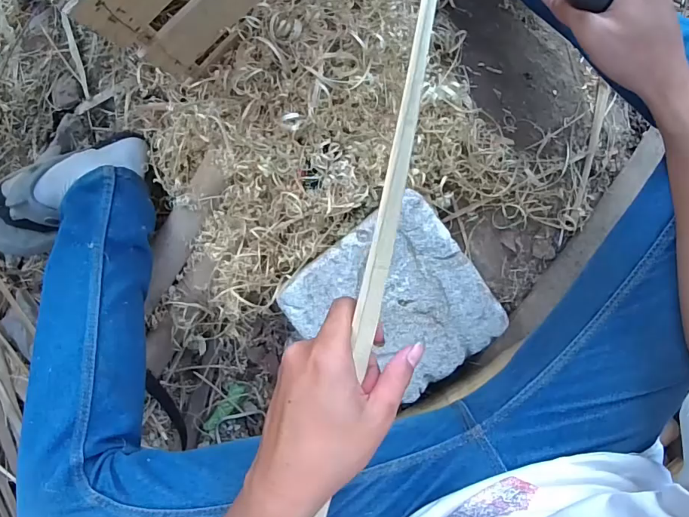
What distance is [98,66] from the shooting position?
55.8 centimetres

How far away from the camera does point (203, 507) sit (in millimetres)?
329

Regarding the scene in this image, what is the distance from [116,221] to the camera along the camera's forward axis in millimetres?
459

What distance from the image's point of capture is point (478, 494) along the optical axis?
0.997ft

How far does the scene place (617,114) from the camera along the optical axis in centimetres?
56.0

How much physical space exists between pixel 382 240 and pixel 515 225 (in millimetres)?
356

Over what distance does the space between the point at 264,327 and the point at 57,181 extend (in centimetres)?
32.6

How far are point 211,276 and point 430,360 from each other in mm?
278

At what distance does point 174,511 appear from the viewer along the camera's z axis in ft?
1.06

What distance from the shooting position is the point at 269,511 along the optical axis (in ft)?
0.82

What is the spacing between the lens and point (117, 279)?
0.43 metres

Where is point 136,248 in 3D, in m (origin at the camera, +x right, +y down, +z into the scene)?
(-0.230, -0.012, 0.479)

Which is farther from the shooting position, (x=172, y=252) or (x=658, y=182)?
(x=172, y=252)

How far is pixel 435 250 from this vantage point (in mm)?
495

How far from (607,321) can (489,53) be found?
15.14 inches

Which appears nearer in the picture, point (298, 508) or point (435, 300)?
point (298, 508)

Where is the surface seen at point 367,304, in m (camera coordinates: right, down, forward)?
(0.014, 0.029, 0.291)

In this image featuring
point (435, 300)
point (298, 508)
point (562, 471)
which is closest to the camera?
point (298, 508)

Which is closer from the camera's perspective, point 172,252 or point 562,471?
point 562,471

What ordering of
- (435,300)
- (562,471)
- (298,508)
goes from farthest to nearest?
1. (435,300)
2. (562,471)
3. (298,508)

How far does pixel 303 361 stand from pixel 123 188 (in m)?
0.34

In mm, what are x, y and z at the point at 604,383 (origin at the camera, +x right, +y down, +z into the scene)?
(227, 106, 346)

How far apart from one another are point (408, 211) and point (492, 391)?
20.4cm
